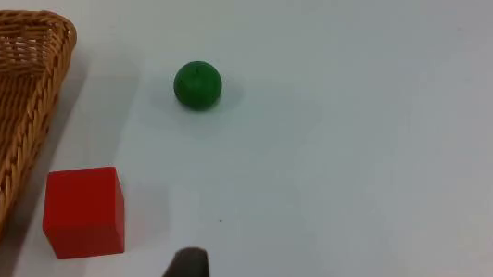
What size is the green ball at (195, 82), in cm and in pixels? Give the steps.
True size ≈ 4.3 cm
Opposite edges: (180, 68), (215, 102)
Apparent size = √((215 − 180)² + (102 − 68)²) = 49 px
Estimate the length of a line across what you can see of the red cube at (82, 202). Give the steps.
True size ≈ 6.5 cm
Opposite edges: (79, 169), (87, 256)
Apparent size = √((87 − 79)² + (256 − 169)²) = 87 px
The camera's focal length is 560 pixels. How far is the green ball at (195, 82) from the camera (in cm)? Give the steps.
Distance = focal length × true size ÷ apparent size = 560 × 4.3 ÷ 49 = 49.1 cm
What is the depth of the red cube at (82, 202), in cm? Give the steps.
Distance = focal length × true size ÷ apparent size = 560 × 6.5 ÷ 87 = 41.8 cm
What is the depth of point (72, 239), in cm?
40.4
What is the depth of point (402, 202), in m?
0.462
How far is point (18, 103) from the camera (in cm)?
50.9
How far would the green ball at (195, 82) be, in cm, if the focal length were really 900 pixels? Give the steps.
Distance = focal length × true size ÷ apparent size = 900 × 4.3 ÷ 49 = 79.0 cm
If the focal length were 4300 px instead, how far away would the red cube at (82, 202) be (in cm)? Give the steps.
Distance = focal length × true size ÷ apparent size = 4300 × 6.5 ÷ 87 = 321.3 cm
